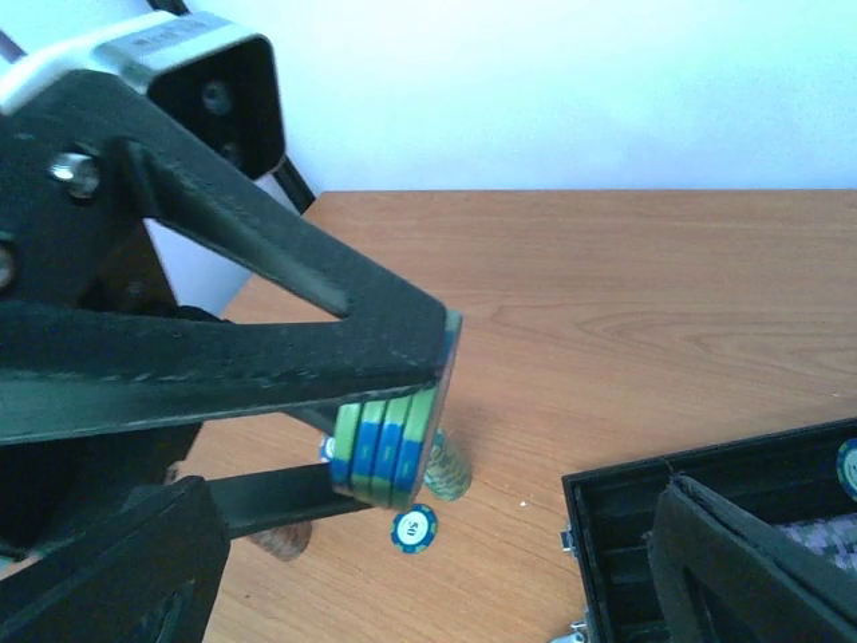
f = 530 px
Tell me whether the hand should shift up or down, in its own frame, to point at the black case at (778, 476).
Down
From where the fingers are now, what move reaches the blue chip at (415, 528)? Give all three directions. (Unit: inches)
Left: 0.6 inches, down: 10.4 inches and forward: 9.3 inches
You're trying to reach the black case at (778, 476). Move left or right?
Right
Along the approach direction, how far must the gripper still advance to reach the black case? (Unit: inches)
7.7 inches
